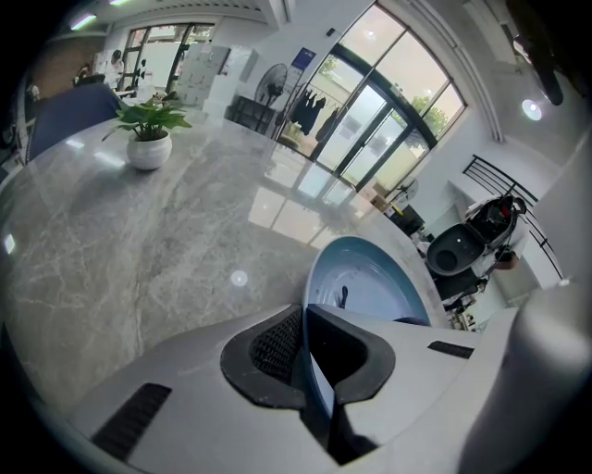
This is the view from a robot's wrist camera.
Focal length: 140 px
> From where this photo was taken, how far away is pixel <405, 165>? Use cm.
304 centimeters
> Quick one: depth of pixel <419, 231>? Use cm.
376 centimeters
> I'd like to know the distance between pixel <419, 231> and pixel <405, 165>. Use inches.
86 inches
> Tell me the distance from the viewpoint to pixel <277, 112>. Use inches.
83 inches
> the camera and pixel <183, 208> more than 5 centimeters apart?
yep
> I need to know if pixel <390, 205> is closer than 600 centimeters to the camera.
yep
